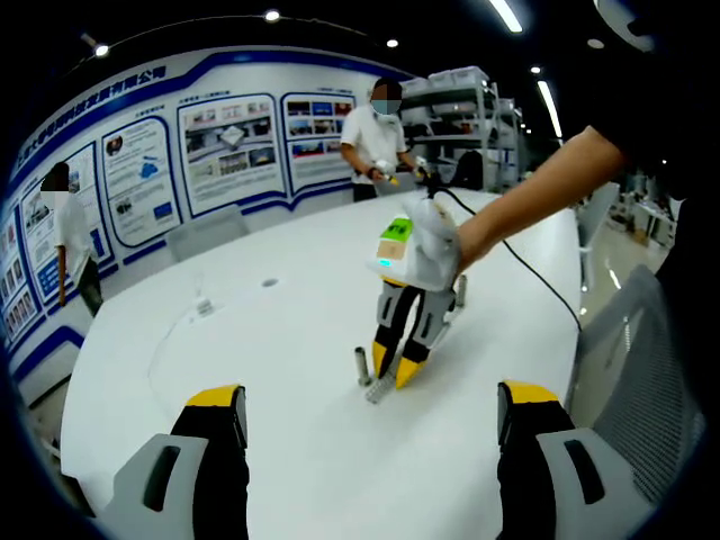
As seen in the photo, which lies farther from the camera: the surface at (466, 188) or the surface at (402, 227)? The surface at (466, 188).
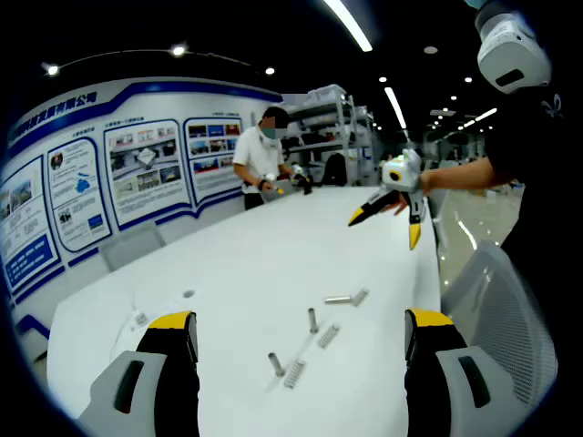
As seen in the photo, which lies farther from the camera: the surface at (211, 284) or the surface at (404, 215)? The surface at (404, 215).
